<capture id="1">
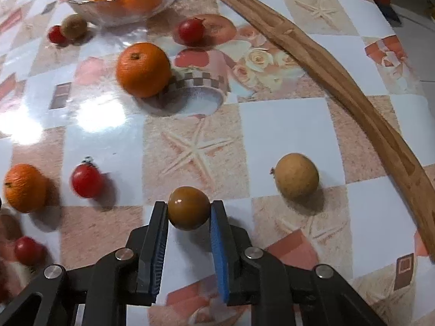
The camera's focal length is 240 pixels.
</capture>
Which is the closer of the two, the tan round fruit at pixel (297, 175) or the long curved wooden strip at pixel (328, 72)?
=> Looking at the tan round fruit at pixel (297, 175) and the long curved wooden strip at pixel (328, 72), what sits nearer the lens is the tan round fruit.
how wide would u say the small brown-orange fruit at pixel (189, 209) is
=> The width across the small brown-orange fruit at pixel (189, 209) works out to 2.1 centimetres.
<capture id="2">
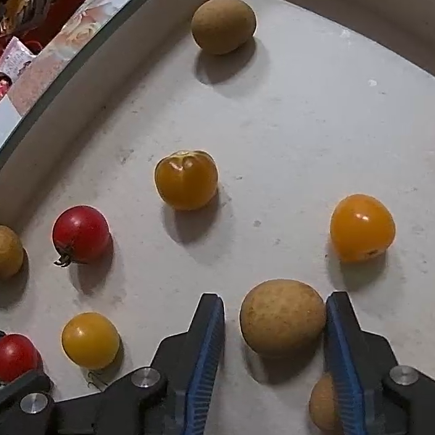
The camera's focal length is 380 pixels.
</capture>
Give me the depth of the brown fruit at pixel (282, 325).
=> The depth of the brown fruit at pixel (282, 325) is 10.8 centimetres.
